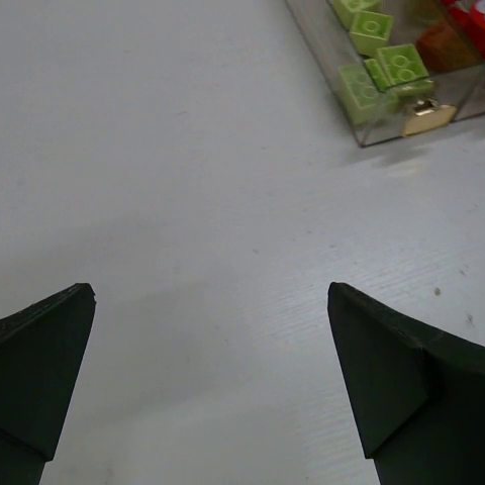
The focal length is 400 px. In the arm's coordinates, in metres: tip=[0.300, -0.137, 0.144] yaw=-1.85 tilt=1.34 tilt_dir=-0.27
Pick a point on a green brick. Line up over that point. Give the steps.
Green brick: pixel (372, 27)
Going straight down, the gripper lands at: (228, 357)
Offset right in the picture ~ 0.134 m
Offset up in the picture ~ 0.279 m
Picture right, in the arm's axes = (cos(yaw), sin(yaw)) = (cos(-1.85), sin(-1.85)) = (-0.276, -0.961)
Picture up, in the arm's axes = (-sin(yaw), cos(yaw)) = (0.961, -0.276)
Move = offset right * picture right + offset up * picture up = 0.134 * (-0.276, -0.961) + 0.279 * (0.961, -0.276) = (0.231, -0.206) m
Goal = tip + move = (0.300, -0.137) + (0.231, -0.206) = (0.531, -0.343) m
Length of the move = sqrt(0.231**2 + (-0.206)**2) = 0.310 m
Lined up before moving (within 0.02 m)? 0.310 >= 0.02, so no
